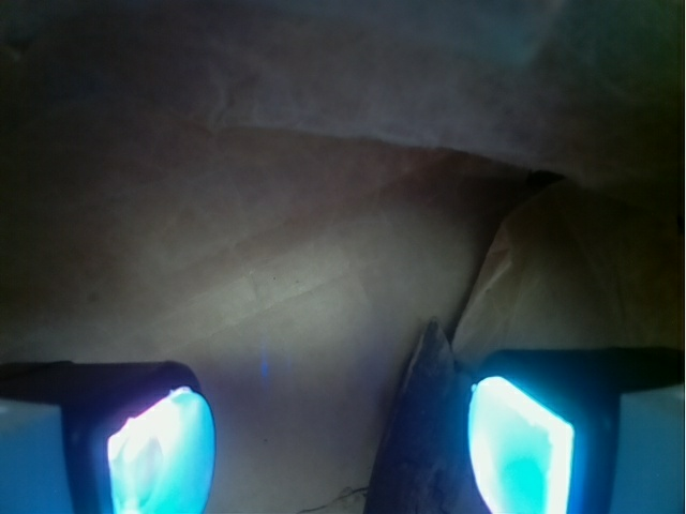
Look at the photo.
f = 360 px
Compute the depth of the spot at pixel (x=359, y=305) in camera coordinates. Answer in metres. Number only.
0.107
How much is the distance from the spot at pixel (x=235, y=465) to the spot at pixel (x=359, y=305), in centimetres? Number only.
5.8
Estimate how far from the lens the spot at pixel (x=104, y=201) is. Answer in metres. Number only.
0.109
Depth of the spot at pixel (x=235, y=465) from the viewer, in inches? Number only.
3.9
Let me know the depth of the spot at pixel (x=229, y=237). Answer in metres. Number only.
0.107
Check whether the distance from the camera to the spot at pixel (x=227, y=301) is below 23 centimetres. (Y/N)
Y.
